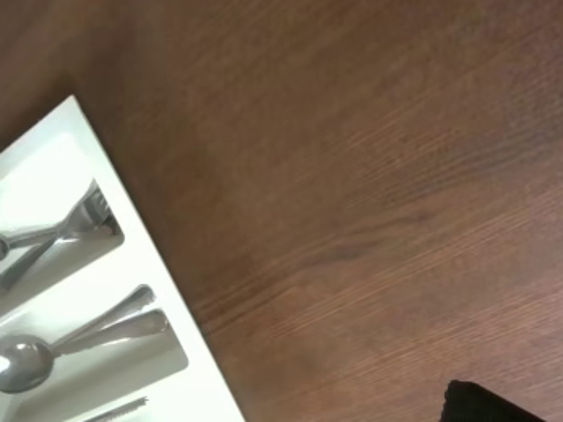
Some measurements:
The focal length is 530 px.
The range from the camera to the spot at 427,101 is 0.359 m.
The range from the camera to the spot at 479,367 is 0.372 m.
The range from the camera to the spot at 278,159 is 0.389 m.
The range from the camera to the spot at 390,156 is 0.369 m.
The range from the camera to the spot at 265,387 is 0.414 m.
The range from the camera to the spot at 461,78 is 0.353 m.
